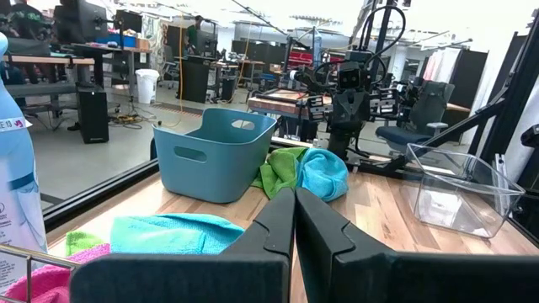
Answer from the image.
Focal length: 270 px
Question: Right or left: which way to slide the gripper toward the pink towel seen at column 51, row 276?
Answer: Left

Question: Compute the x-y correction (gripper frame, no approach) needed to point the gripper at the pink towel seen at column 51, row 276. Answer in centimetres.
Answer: Left by 18.3 cm; down by 10.8 cm

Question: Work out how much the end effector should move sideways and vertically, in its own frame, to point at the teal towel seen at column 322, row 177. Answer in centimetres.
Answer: Right by 9.0 cm; down by 17.2 cm

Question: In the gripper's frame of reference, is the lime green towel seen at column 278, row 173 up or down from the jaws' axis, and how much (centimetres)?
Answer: Down by 16.9 cm

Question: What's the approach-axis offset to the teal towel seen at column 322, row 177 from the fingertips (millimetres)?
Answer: Approximately 395 mm

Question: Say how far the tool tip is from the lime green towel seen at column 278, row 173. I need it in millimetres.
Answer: Approximately 440 mm

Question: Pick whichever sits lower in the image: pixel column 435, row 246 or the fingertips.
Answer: Pixel column 435, row 246

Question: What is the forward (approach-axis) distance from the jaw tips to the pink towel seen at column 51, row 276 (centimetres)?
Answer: Approximately 6.9 cm

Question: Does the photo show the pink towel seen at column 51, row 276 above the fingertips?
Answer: No

